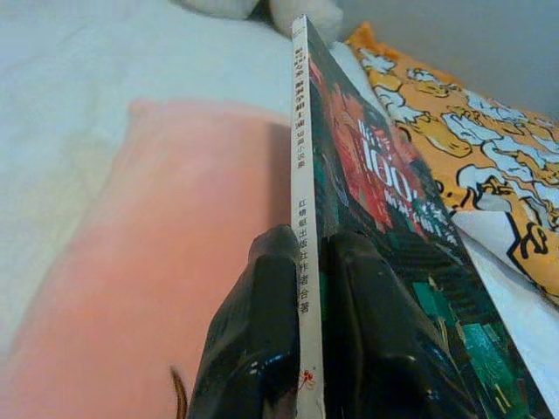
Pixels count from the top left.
distance from point (327, 334) to point (65, 360) (cm)?
19.8
distance from point (169, 61) to point (245, 91) (cm)?
13.3
distance from point (298, 278) to point (536, 174) (cm)?
80.6
Say the depth of point (298, 278). (in cm)
8.4
How much distance separates the camera from point (169, 61) (cm)?
58.2
At what distance from the camera does point (17, 38) appear (cm)?
48.4
